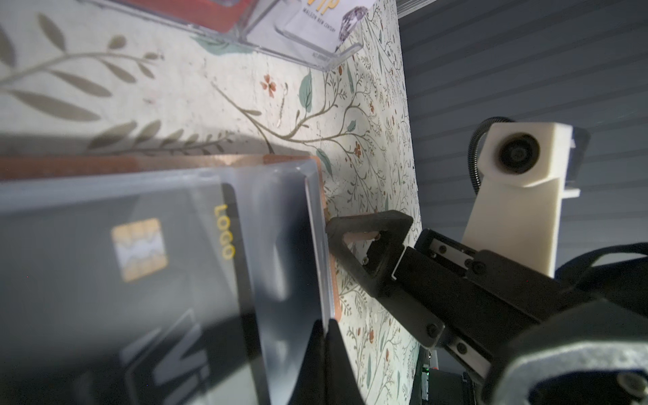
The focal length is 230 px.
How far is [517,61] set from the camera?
51.8 cm

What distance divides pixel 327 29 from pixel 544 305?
0.585 feet

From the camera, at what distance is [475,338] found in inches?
5.14

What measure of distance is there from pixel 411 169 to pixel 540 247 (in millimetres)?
432

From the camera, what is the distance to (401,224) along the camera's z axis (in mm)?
171

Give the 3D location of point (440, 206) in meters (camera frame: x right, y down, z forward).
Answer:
(0.316, 0.009, 0.618)

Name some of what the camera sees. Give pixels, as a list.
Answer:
- black VIP card (140, 266)
- card holder (280, 217)

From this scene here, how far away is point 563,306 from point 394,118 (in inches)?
14.09

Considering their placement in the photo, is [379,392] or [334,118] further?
[379,392]

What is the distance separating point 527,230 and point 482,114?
0.552m

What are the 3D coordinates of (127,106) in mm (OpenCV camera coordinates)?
(-56, -26, 64)

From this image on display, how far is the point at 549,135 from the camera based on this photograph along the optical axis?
117mm

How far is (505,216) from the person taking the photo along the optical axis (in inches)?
5.41

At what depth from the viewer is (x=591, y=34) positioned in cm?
46.0

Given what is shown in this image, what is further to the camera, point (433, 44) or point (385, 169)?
point (433, 44)

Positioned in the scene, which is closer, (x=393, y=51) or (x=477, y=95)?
(x=393, y=51)

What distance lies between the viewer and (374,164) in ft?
0.894

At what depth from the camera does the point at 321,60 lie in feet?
0.528
